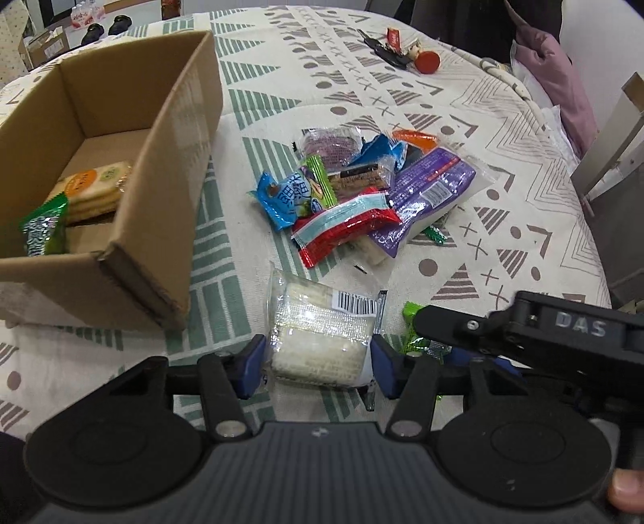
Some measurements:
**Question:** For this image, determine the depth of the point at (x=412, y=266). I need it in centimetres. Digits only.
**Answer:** 21.3

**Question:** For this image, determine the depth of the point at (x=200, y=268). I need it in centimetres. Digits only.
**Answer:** 18.2

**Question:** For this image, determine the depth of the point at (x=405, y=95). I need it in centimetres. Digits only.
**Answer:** 31.5

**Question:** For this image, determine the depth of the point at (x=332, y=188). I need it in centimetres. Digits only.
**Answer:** 21.0

